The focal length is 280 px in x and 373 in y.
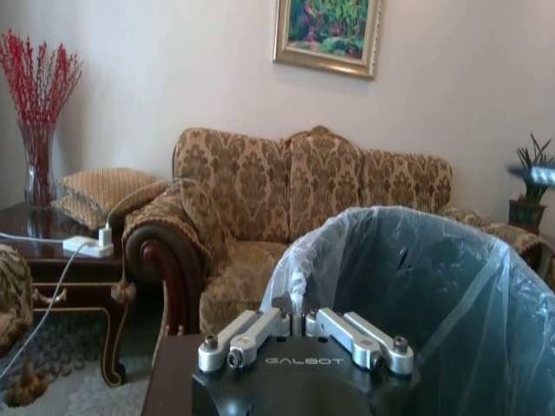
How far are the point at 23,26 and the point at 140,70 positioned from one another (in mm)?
673

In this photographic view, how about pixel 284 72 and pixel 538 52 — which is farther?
pixel 538 52

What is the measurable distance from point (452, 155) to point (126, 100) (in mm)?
2682

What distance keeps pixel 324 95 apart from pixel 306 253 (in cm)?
215.4

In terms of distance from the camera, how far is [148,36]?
6.260ft

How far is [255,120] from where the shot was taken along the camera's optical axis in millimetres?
2136

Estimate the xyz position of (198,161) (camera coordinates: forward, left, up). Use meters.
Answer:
(1.784, 0.518, 0.218)

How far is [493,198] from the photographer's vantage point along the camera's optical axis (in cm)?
265.8

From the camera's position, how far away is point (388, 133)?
7.814 feet

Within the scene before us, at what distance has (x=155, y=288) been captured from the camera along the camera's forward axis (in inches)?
49.46

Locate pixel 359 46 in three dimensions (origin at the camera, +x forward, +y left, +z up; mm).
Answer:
(2218, -627, 952)

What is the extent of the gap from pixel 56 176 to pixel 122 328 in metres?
1.12

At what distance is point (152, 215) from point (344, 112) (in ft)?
5.34

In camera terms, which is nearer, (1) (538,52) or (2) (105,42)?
(2) (105,42)

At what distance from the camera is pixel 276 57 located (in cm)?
210.7

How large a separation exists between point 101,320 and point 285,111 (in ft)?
5.42

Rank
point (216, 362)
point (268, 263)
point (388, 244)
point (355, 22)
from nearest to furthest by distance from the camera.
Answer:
point (216, 362) < point (388, 244) < point (268, 263) < point (355, 22)

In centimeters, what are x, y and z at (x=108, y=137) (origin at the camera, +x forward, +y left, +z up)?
(193.6, 117.9, 36.1)

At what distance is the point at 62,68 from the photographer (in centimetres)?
176.4

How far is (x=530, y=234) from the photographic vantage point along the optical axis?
1620 millimetres

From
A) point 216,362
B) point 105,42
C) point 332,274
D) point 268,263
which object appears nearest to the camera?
point 216,362

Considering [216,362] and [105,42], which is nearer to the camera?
[216,362]

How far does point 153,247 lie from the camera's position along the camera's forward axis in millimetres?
1203
